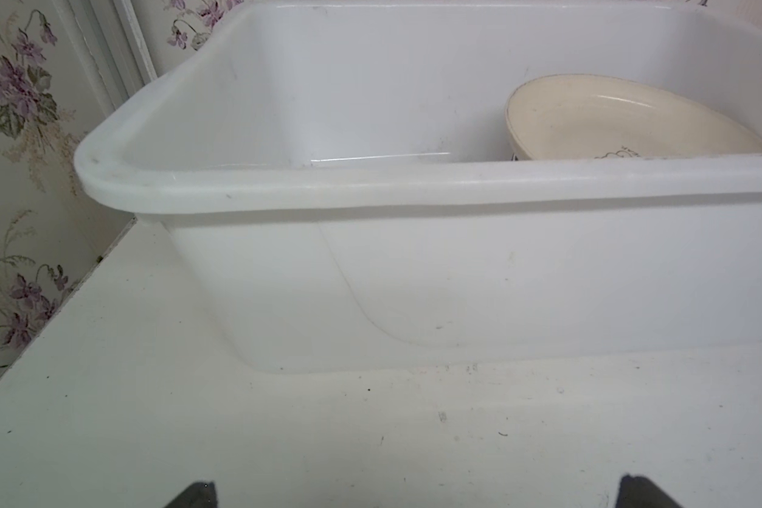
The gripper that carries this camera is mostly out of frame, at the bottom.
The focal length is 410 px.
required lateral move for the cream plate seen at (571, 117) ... right
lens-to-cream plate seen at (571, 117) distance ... 344 mm
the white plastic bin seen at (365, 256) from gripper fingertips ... 100 mm
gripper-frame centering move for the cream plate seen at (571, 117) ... 127 mm right / 39 mm up
